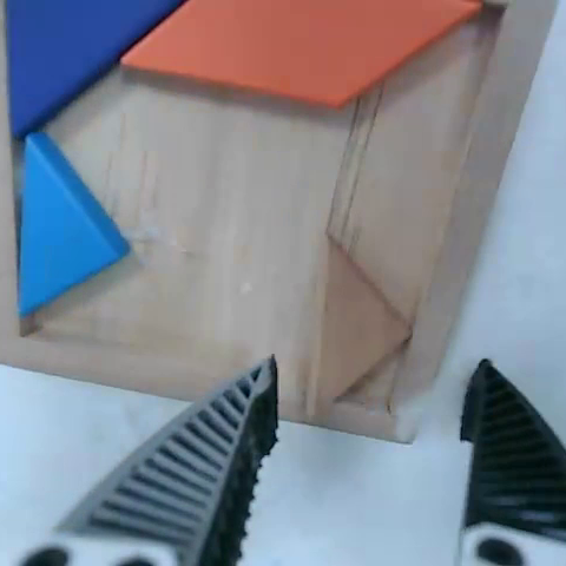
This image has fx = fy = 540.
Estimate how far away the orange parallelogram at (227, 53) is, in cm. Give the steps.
Real size ≈ 6.0 cm
Edges: (125, 53), (415, 53)
Size in the image = 415 - 125 = 290 px
Distance = focal length · real size / size in the image = 540 · 6.0 / 290 = 11.2 cm
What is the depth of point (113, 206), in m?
0.13
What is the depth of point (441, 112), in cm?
11.9
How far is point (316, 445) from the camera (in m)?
0.16
